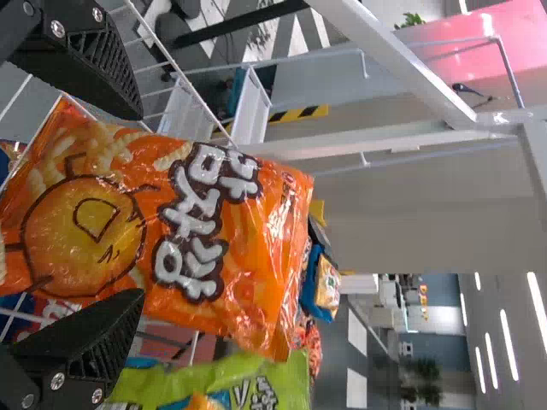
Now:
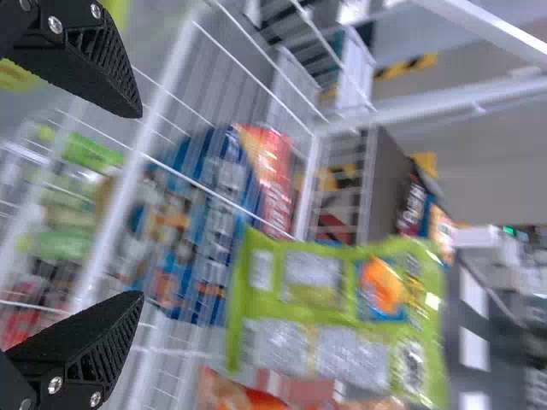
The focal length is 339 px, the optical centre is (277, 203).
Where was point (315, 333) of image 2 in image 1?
out of view
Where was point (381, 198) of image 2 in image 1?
hidden
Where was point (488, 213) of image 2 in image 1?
[371, 262]
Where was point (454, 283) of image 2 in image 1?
[340, 324]
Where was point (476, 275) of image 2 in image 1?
[360, 316]
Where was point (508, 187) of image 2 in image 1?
[388, 239]
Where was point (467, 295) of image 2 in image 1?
[352, 335]
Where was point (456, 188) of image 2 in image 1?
[343, 237]
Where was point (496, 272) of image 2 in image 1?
[375, 311]
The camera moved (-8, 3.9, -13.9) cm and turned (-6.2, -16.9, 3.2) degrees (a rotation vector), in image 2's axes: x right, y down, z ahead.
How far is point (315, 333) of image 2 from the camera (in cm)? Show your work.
Match in image 1: out of view, so can't triangulate
Depth ≈ 33.2 cm
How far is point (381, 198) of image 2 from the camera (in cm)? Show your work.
Match in image 1: hidden, so can't triangulate
Depth ≈ 116.4 cm
